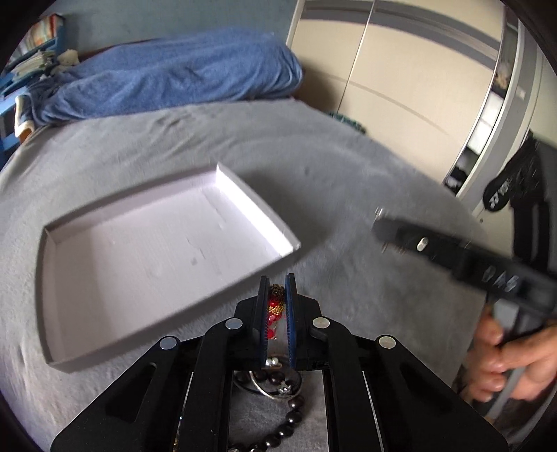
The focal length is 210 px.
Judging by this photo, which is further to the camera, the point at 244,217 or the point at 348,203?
the point at 348,203

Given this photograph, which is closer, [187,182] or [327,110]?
[187,182]

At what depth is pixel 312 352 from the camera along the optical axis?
2.62 inches

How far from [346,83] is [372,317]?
153.7 centimetres

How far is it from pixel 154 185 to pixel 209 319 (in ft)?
0.628

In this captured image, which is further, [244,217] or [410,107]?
[410,107]

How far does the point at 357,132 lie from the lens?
694mm

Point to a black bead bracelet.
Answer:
(279, 428)

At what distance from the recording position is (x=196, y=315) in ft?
0.540

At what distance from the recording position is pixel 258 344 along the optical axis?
0.235 feet

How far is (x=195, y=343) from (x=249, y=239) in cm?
19.1

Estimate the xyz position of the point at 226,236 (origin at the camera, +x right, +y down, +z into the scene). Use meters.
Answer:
(-0.063, 0.008, 0.253)

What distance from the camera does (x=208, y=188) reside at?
306 millimetres

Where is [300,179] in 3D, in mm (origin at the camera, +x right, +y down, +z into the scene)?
(41, -93, 387)

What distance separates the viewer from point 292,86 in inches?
33.20

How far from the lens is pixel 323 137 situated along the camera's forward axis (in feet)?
1.947

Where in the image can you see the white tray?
(87,330)

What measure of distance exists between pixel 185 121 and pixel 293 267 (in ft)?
1.721

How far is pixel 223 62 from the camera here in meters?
0.712
